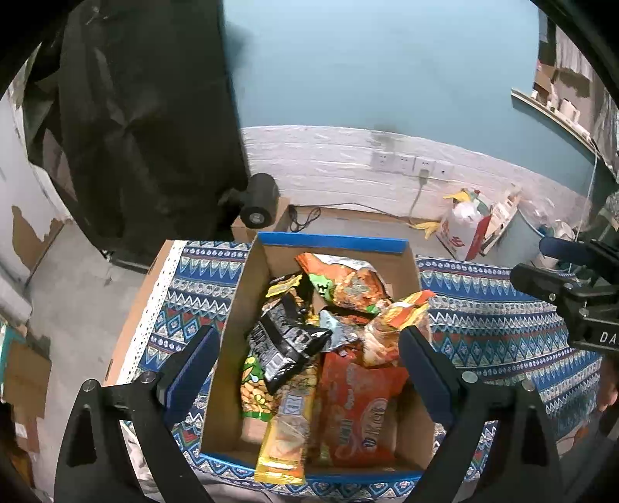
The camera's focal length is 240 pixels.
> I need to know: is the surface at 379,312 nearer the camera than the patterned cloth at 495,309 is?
yes
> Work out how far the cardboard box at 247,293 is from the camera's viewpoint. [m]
0.314 metres
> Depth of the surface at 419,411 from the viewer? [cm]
20.6 centimetres
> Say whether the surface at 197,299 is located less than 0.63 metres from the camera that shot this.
yes
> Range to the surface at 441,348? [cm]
30.3 centimetres
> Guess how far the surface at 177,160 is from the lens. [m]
0.502 metres
